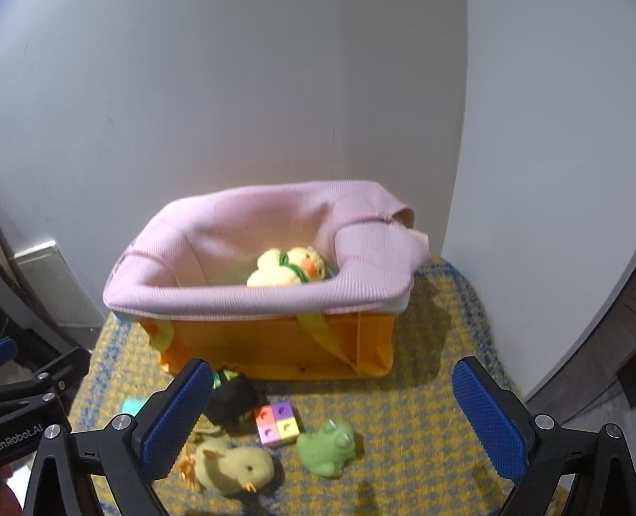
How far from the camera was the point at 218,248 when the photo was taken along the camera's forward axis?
36.0 cm

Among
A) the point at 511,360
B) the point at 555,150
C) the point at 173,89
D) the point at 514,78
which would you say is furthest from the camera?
the point at 173,89

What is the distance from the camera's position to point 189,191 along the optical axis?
0.47 meters

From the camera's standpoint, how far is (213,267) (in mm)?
361

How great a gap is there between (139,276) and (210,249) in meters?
0.11

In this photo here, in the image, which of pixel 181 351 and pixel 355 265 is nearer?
pixel 355 265

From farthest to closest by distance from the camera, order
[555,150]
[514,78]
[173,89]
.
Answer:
1. [173,89]
2. [514,78]
3. [555,150]

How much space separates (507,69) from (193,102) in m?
0.44

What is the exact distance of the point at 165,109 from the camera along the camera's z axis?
0.37m

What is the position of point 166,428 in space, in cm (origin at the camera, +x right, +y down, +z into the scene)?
(-4.5, 4.9, 6.6)

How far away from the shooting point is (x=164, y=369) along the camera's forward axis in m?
0.32

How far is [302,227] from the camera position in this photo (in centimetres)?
37.1

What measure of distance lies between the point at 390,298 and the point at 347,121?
30.3 centimetres

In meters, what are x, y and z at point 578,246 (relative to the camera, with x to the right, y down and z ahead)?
(0.233, -0.016, 0.182)

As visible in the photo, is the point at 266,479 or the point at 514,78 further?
the point at 514,78

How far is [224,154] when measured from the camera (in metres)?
0.43

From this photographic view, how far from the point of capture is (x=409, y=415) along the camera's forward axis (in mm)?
257

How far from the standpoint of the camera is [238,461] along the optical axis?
7.87 inches

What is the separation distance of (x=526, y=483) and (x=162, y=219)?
0.40m

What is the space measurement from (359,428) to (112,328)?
1.347ft

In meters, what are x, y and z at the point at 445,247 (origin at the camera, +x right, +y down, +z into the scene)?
(0.246, -0.022, 0.525)

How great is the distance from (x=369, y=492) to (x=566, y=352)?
23.5 cm
